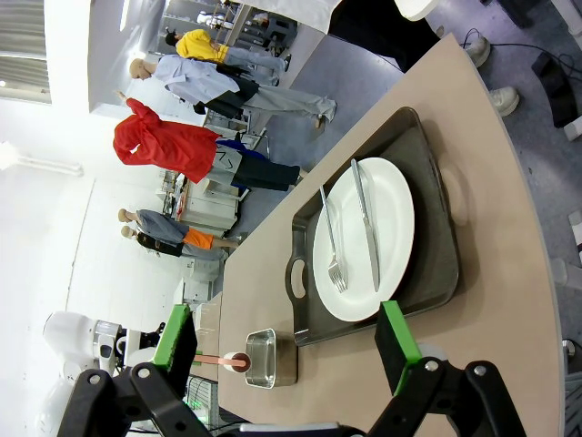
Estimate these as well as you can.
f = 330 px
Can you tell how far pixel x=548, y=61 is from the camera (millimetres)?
859 mm
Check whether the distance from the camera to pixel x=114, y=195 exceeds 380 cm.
Yep
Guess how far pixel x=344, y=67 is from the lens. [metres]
2.587 m
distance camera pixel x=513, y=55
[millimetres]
1072 mm
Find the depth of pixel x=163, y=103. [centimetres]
459.1 cm
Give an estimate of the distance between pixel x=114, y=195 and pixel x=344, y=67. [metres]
4.350 m
